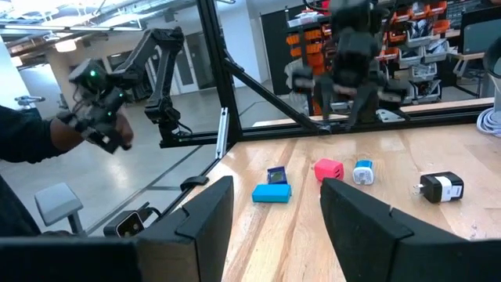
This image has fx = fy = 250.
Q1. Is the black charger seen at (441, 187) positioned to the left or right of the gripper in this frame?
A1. right

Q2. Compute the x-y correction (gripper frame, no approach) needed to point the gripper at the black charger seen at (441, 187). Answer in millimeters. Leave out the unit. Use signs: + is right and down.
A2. [240, 117]

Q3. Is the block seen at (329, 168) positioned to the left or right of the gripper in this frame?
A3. right

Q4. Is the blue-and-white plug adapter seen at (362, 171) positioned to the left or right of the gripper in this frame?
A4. right

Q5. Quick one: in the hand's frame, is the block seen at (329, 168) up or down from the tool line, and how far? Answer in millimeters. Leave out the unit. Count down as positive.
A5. 138

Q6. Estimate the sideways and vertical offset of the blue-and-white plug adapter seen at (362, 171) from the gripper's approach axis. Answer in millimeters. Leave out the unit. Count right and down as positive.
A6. [170, 134]

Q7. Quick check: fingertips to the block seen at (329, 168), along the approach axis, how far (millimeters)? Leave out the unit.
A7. 291

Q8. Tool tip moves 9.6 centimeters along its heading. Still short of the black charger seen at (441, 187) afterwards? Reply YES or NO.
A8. YES

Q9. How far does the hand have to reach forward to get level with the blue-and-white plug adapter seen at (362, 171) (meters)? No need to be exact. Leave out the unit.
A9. 0.27

